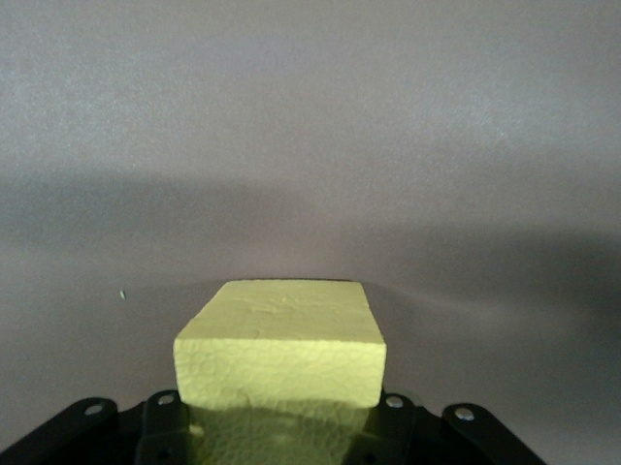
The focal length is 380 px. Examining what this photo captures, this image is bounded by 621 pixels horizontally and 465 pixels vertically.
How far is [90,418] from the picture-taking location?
102 millimetres

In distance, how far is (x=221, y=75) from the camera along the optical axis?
0.15 meters

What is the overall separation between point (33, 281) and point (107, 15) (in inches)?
4.63

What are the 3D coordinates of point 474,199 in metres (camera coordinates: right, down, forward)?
(0.070, -0.016, 0.163)

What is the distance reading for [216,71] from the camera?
0.15m

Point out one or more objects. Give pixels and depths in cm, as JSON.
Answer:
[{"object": "yellow block", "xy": [279, 341], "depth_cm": 10.5}]

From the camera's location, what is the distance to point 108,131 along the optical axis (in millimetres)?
157

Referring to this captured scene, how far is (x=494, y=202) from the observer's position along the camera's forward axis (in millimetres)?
164

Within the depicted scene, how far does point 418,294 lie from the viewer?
0.556 ft

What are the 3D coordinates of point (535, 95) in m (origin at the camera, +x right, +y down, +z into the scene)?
(0.093, -0.060, 0.157)

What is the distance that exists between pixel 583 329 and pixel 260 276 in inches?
5.97

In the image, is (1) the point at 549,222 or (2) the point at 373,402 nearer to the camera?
(2) the point at 373,402

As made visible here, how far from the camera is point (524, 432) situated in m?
0.18

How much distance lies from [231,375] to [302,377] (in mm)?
20

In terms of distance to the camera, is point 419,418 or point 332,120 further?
point 332,120

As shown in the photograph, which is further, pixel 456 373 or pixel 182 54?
pixel 456 373

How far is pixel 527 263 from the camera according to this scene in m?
0.17

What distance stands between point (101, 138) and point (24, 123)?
3.2 centimetres
